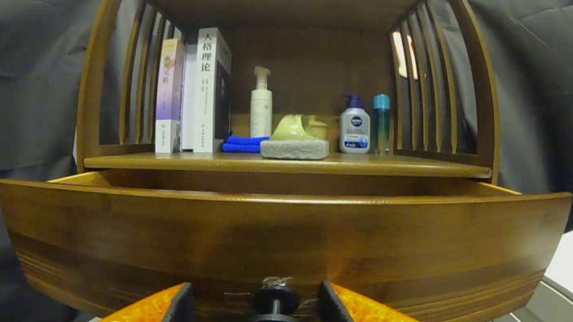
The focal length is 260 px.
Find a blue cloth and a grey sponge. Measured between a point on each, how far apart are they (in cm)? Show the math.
Blue cloth: at (234, 140), depth ≈ 44.8 cm
Grey sponge: at (284, 148), depth ≈ 28.0 cm
Gap across the image ≈ 8.2 cm
Depth gap = 44.8 - 28.0 = 16.8 cm
Total distance = sqrt(gap across the image^2 + depth gap^2) = sqrt(8.2^2 + 16.8^2) = 18.7 cm
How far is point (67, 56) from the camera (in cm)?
67.5
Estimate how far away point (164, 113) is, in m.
0.41
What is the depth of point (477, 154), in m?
0.27
